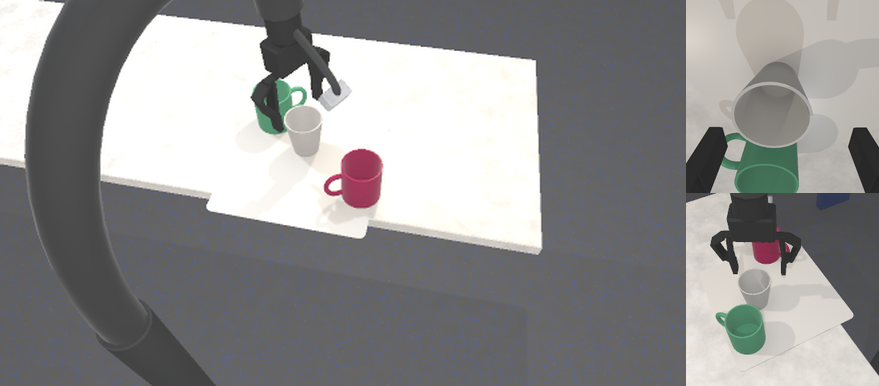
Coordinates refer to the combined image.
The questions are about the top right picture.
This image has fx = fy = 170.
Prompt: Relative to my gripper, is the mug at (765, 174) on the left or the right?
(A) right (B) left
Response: (B) left

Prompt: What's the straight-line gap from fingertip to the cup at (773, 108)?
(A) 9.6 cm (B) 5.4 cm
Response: (A) 9.6 cm

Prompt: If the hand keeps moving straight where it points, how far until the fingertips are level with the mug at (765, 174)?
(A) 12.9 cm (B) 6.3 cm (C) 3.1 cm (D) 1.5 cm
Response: (B) 6.3 cm

